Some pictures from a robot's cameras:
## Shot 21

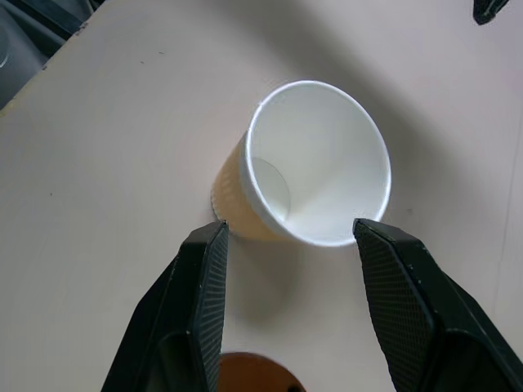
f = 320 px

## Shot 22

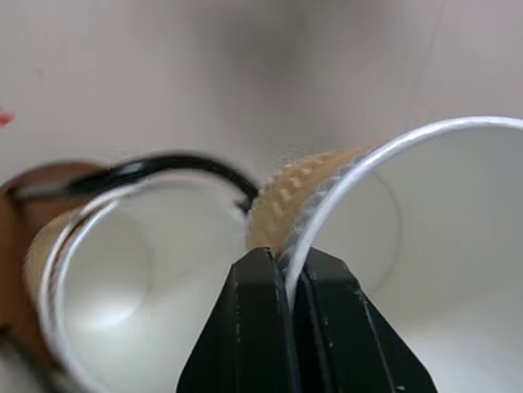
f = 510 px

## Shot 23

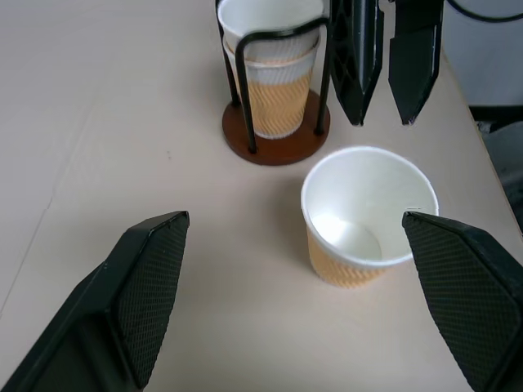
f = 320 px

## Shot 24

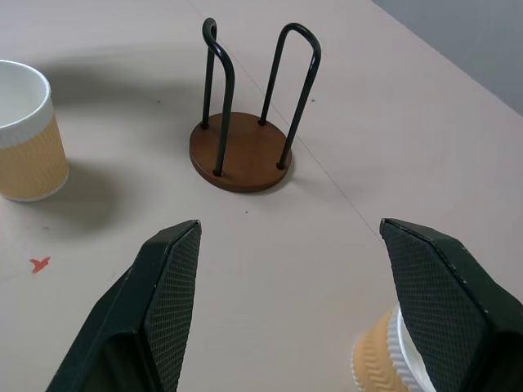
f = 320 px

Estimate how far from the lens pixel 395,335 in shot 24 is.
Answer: 6.9 inches
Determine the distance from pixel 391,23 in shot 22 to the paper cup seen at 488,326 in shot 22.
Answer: 12.7 inches
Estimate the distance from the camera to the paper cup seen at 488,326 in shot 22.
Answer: 4.5 inches
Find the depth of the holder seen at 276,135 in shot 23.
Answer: 11.3 inches
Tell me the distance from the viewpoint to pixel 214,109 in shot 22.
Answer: 11.8 inches
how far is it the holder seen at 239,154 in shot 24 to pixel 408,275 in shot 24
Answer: 9.8 inches
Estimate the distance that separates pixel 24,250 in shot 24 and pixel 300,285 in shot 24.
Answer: 8.3 inches
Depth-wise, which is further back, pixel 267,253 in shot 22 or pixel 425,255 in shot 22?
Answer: Pixel 425,255 in shot 22
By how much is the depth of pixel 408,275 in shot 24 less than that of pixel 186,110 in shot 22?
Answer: 7.9 inches
